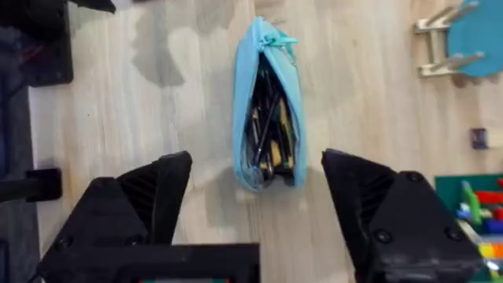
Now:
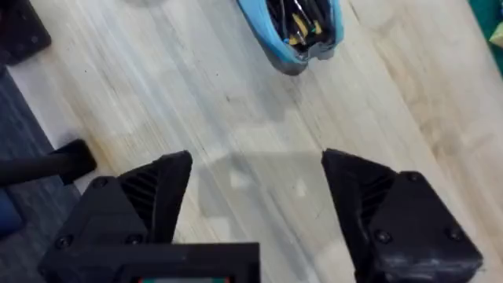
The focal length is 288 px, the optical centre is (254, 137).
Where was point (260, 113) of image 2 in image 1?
[215, 210]
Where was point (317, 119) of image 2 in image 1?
[262, 235]
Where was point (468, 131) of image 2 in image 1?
out of view
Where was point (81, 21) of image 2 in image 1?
[103, 74]
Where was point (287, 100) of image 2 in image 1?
[243, 208]
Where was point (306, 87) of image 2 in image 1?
[264, 204]
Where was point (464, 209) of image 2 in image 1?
out of view
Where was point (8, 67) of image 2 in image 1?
[29, 87]
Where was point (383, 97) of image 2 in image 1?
[326, 241]
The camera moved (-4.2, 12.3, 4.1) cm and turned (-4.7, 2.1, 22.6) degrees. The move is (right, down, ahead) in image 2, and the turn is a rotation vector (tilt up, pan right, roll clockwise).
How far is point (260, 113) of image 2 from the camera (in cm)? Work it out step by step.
Match in image 1: (215, 210)
Lens distortion: small
Without the rotation = (215, 210) rotated by (4.7, -2.1, -22.6) degrees = (231, 197)
Disparity in y = 197 − 113 = 84 px
Pixels from centre = 197 − 137 = 60 px
Depth = (focal length × move down − pixels from centre × move ahead) / disparity = (288 × 12.3 − 60 × 4.1) / 84 = (3542.4 − 246) / 84 = 3296.4 / 84 = 39.2 cm
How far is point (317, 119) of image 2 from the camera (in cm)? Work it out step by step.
Match in image 1: (262, 235)
Lens distortion: small
Without the rotation = (262, 235) rotated by (4.7, -2.1, -22.6) degrees = (283, 201)
Disparity in y = 201 − 119 = 82 px
Pixels from centre = 201 − 137 = 64 px
Depth = (focal length × move down − pixels from centre × move ahead) / disparity = (288 × 12.3 − 64 × 4.1) / 82 = (3542.4 − 262.4) / 82 = 3280 / 82 = 40.0 cm
